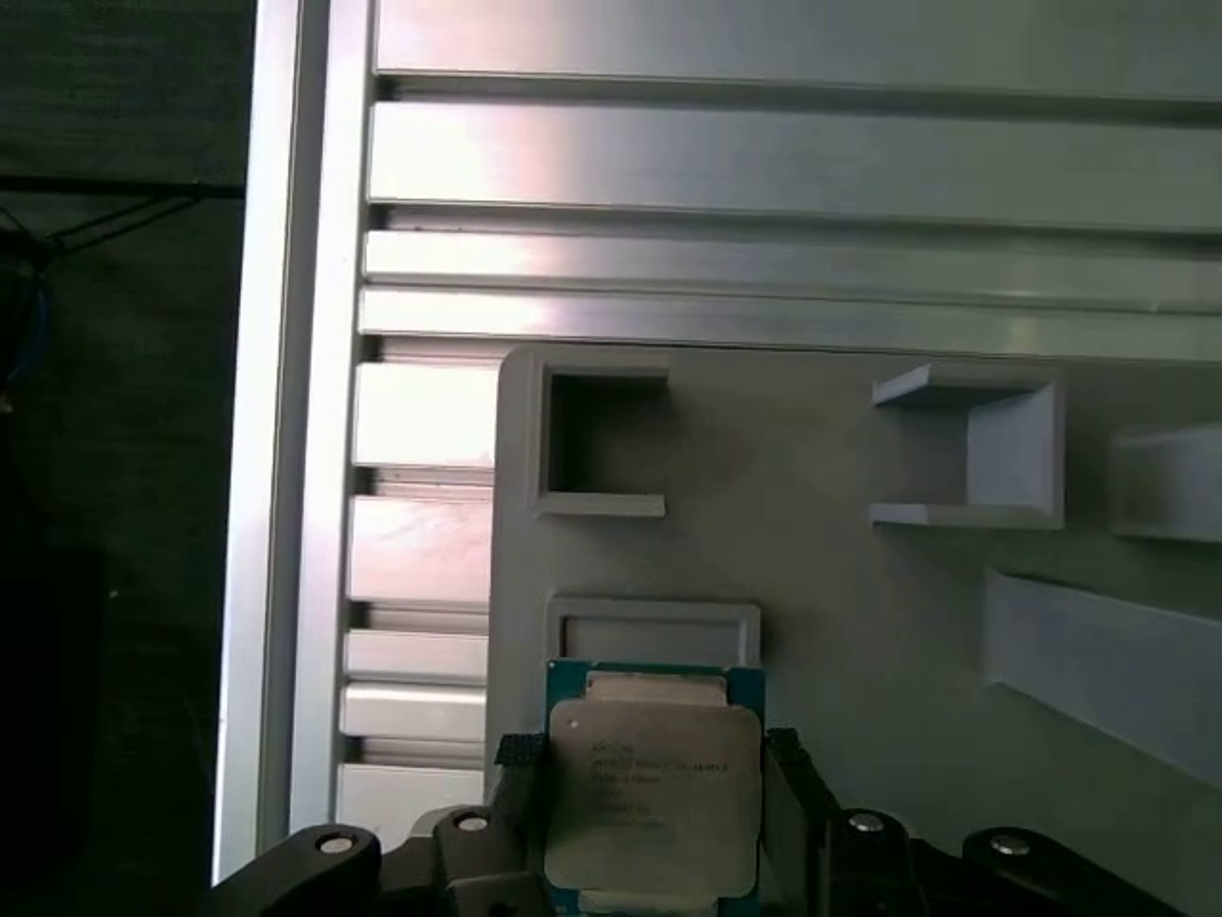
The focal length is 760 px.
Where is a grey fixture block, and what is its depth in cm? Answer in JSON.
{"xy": [1012, 405], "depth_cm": 19.1}
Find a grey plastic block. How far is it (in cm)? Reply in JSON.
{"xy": [1131, 669], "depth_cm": 15.6}
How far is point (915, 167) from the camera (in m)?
0.225
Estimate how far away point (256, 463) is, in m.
0.226
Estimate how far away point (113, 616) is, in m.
1.072
